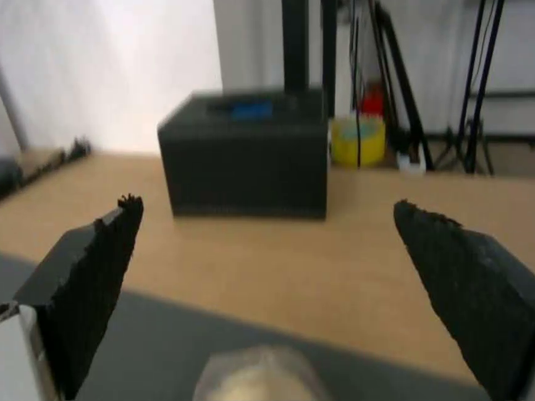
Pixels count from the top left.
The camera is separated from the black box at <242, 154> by 13 inches.
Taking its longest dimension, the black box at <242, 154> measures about 8 inches.
